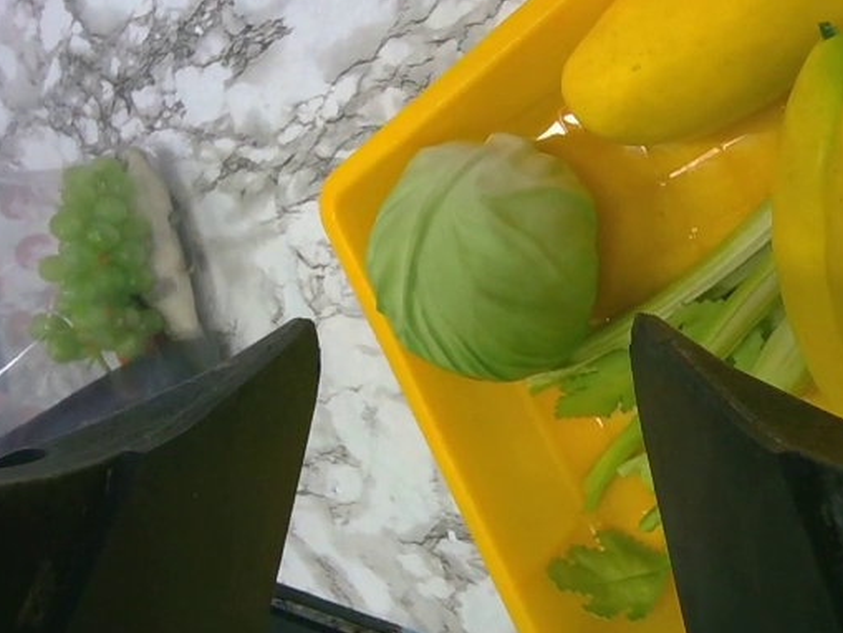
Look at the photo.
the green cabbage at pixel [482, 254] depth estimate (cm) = 22.8
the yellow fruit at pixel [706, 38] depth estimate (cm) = 19.8
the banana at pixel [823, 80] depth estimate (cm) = 17.6
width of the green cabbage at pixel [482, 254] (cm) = 8.8
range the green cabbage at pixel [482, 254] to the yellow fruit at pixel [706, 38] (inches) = 4.0
